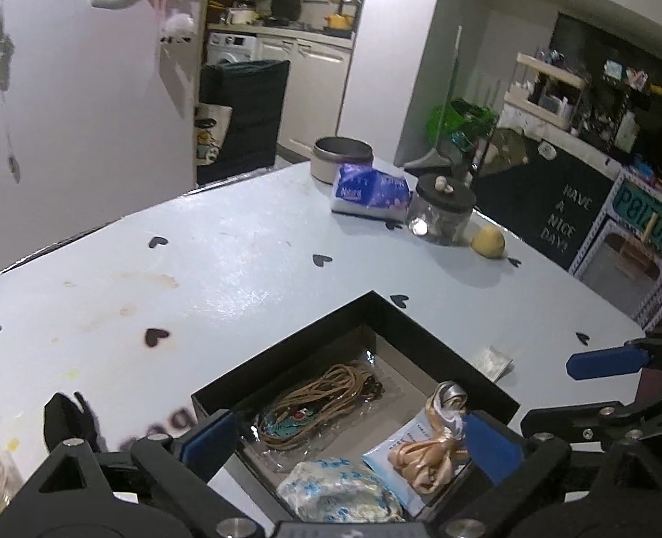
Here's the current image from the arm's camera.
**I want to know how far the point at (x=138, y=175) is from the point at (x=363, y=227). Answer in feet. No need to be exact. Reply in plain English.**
distance from the point at (x=138, y=175) to the point at (x=363, y=227) is roughly 3 feet

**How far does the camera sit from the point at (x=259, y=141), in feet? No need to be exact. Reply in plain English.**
From the lens, the point at (x=259, y=141) is about 5 feet away.

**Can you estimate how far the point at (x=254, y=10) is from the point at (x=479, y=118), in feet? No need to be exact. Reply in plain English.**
Measured point to point, the point at (x=479, y=118) and the point at (x=254, y=10) are 6 feet apart.

